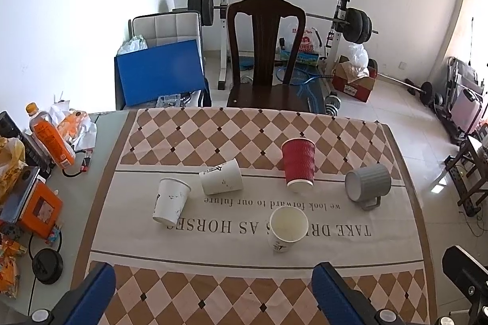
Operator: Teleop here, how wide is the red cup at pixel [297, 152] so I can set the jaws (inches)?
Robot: 3.0 inches
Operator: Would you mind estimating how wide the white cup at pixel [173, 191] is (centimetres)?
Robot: I'd put it at 6.3 centimetres.
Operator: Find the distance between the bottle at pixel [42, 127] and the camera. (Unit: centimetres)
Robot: That's 51.0 centimetres.
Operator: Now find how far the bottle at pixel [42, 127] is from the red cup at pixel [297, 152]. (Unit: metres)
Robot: roughly 0.649 metres
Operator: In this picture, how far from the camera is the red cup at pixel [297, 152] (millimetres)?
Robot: It's 551 millimetres away.
